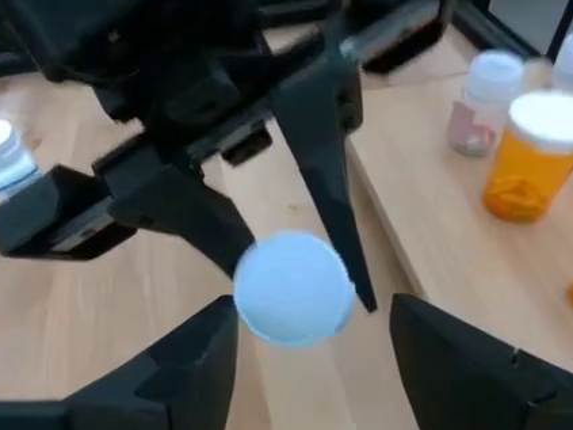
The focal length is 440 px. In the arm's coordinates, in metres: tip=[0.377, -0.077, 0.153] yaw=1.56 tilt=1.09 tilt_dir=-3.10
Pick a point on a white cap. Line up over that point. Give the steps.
White cap: pixel (291, 282)
Going straight down, the gripper lands at: (313, 309)
Offset right in the picture ≈ -0.005 m
Offset up in the picture ≈ -0.001 m
Picture right, in the arm's axes = (cos(yaw), sin(yaw)) = (cos(1.56), sin(1.56)) = (0.011, 1.000)
Picture up, in the arm's axes = (-sin(yaw), cos(yaw)) = (-1.000, 0.011)
Move = offset right * picture right + offset up * picture up = -0.005 * (0.011, 1.000) + (-0.001) * (-1.000, 0.011) = (0.001, -0.005) m
New position = tip + move = (0.377, -0.077) + (0.001, -0.005) = (0.378, -0.082) m
Length of the move = sqrt(0.001^2 + (-0.005)^2) = 0.005 m
Lined up to begin with (within 0.02 m)? 0.005 < 0.02, so yes
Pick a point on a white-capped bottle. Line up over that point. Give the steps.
White-capped bottle: pixel (493, 83)
Going straight down, the gripper lands at: (313, 309)
Offset right in the picture ≈ 0.122 m
Offset up in the picture ≈ 0.192 m
Picture right, in the arm's axes = (cos(yaw), sin(yaw)) = (cos(1.56), sin(1.56)) = (0.011, 1.000)
Picture up, in the arm's axes = (-sin(yaw), cos(yaw)) = (-1.000, 0.011)
Move = offset right * picture right + offset up * picture up = 0.122 * (0.011, 1.000) + 0.192 * (-1.000, 0.011) = (-0.191, 0.124) m
New position = tip + move = (0.377, -0.077) + (-0.191, 0.124) = (0.186, 0.047) m
Length of the move = sqrt((-0.191)^2 + 0.124^2) = 0.228 m
Lined up to begin with (within 0.02 m)? 0.228 >= 0.02, so no
